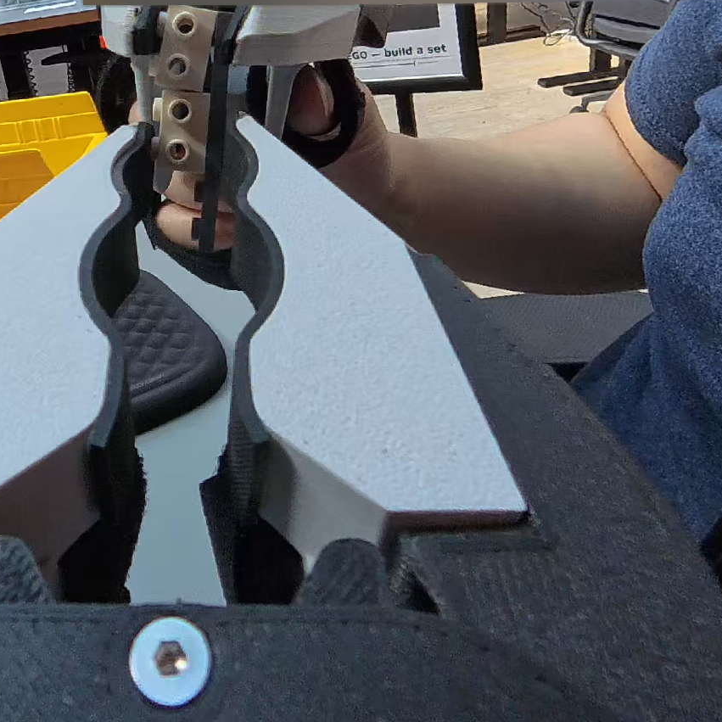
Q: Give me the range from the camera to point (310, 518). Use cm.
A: 7.6
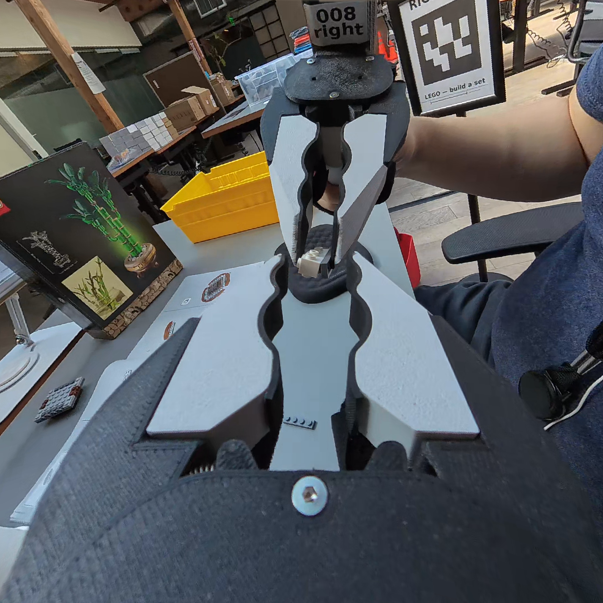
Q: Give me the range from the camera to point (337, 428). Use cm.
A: 26.7
